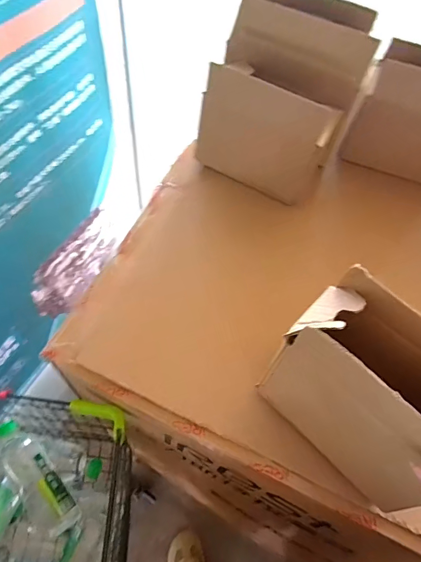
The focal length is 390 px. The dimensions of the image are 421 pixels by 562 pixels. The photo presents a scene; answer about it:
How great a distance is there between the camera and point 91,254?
1.106 metres

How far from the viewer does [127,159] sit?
1.063m

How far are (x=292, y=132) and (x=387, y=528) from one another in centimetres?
53.3

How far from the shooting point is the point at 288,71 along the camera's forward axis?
2.036 ft

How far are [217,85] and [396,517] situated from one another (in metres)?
0.614

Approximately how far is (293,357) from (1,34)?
0.633m

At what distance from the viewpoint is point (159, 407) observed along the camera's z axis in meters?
0.499

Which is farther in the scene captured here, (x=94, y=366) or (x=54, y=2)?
(x=54, y=2)

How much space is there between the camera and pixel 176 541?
1032 mm

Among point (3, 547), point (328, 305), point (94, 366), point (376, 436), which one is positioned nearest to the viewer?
point (376, 436)

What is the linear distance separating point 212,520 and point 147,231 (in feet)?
2.905

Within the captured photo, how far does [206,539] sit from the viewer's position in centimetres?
107.3

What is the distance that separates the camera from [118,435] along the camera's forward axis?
21.02 inches

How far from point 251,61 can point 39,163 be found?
0.447 metres

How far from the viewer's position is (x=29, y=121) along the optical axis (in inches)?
27.87

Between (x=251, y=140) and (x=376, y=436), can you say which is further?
(x=251, y=140)

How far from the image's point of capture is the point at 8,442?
0.630 metres

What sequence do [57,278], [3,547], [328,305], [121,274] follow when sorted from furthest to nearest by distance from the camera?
1. [57,278]
2. [3,547]
3. [121,274]
4. [328,305]

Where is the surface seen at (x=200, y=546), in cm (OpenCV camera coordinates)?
(-2.7, 70.6, 103.7)

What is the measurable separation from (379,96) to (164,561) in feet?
3.889

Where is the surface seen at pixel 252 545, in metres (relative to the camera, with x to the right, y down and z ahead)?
(0.116, 0.725, 1.075)

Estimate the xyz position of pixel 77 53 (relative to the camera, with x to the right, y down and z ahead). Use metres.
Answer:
(-0.249, -0.426, 0.739)

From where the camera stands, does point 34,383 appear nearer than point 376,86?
No
